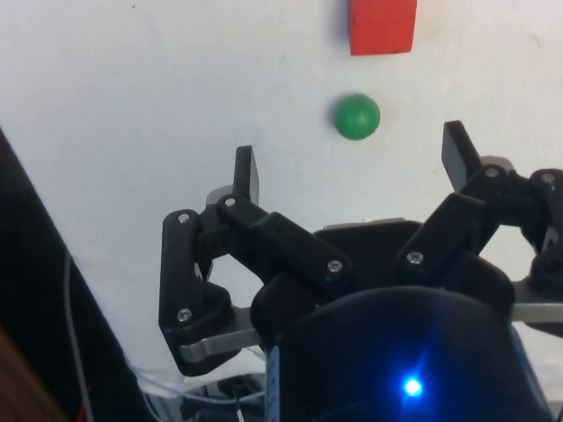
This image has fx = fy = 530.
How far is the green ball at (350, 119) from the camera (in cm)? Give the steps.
Actual size ~ 4.4 cm
Edge pixels: (338, 132), (372, 98)
Size in the image = sqrt((372 - 338)**2 + (132 - 98)**2) = 48 px
Depth = focal length * actual size / size in the image = 530 * 4.4 / 48 = 48.6 cm
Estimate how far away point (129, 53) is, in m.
0.503
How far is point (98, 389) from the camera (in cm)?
108.7
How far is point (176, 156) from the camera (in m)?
0.581
